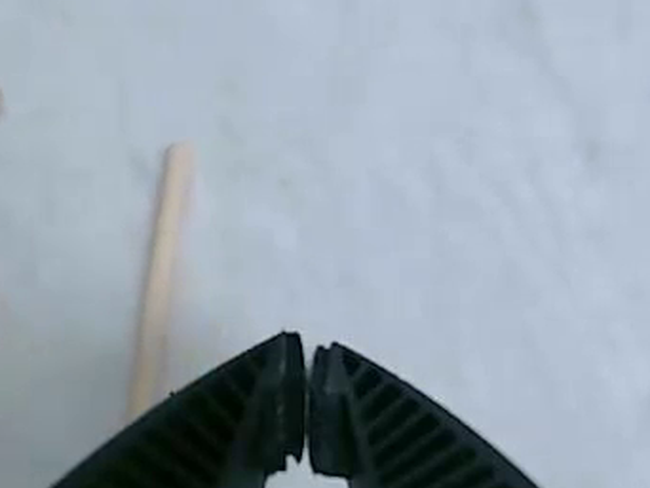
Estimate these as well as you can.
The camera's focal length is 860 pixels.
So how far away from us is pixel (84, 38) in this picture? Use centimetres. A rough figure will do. About 22 cm
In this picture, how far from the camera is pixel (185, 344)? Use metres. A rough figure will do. About 0.20 m
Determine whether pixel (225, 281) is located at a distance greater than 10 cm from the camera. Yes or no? Yes
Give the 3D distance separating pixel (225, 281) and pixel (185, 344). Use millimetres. About 17 mm
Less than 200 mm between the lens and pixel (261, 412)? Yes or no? Yes
